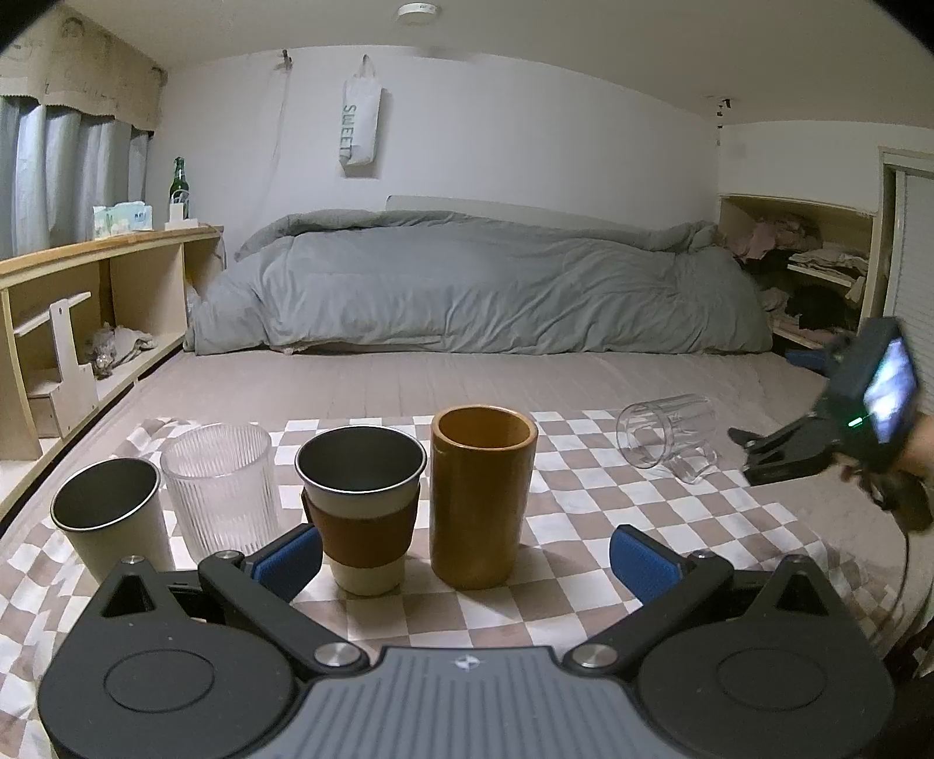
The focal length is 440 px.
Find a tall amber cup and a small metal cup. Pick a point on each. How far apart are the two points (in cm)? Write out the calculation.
Tall amber cup: pixel (462, 544), depth ≈ 29.0 cm
Small metal cup: pixel (108, 509), depth ≈ 22.2 cm
Offset across the image ≈ 24.5 cm
Depth offset = 29.0 - 22.2 = 6.8 cm
Total distance = √(offset across the image² + depth offset²) = √(24.5² + 6.8²) = 25.4 cm
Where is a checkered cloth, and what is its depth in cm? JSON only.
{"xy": [562, 594], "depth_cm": 30.3}
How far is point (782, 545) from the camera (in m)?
0.346
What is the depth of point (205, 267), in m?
1.199
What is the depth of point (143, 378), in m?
0.749
